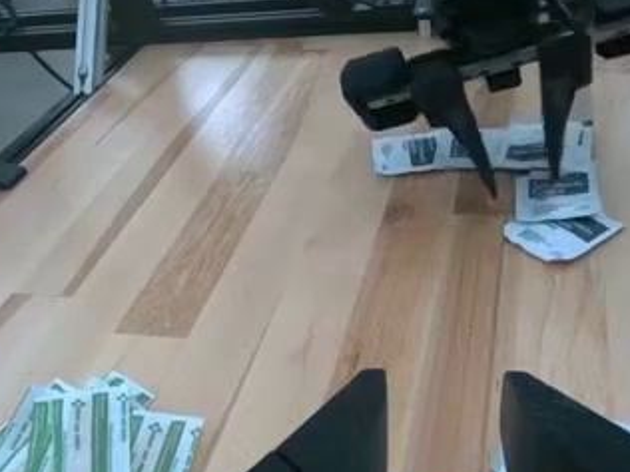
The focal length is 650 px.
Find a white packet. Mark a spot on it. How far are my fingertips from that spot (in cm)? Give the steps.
Where the fingertips would meet: pixel (446, 392), depth ≈ 10.9 cm
White packet: pixel (553, 241), depth ≈ 36.7 cm
Forward = object depth - fingertip depth = 36.7 - 10.9 = 25.8 cm
Right of the fingertips ≈ 8.6 cm
Down from the fingertips ≈ -4.2 cm
Distance = sqrt(forward^2 + right^2 + down^2) = sqrt(25.8^2 + 8.6^2 + (-4.2)^2) = 27.5 cm
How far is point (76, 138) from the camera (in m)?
0.550
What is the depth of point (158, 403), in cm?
31.8
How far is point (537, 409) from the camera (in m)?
0.090
